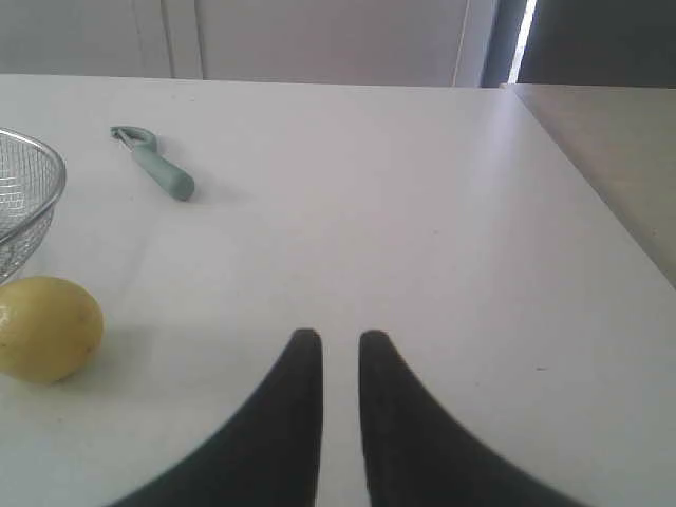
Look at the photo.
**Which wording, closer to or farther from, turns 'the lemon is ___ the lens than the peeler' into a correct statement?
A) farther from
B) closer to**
B

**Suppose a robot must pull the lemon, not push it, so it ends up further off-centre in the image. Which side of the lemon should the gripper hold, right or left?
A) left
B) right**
A

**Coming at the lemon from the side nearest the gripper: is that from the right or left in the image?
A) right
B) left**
A

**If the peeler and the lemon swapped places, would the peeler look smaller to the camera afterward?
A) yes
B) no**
B

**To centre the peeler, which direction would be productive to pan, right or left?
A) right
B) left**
B

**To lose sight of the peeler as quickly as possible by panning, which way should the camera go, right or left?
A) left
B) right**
B

